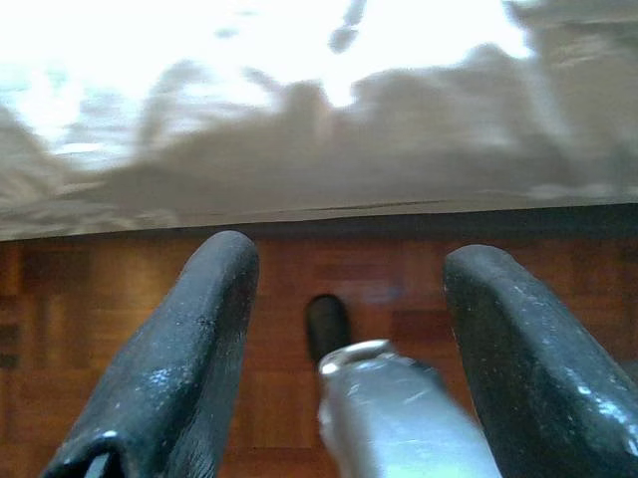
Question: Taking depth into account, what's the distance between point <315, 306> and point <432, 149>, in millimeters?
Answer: 442 millimeters

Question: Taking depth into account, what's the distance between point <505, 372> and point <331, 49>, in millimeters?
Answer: 197 millimeters

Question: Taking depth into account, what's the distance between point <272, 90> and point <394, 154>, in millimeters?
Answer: 92 millimeters

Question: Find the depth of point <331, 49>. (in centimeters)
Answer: I'd say 21.8 centimeters.

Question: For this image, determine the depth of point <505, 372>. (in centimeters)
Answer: 7.2 centimeters from the camera.

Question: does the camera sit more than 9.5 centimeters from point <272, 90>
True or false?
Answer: true

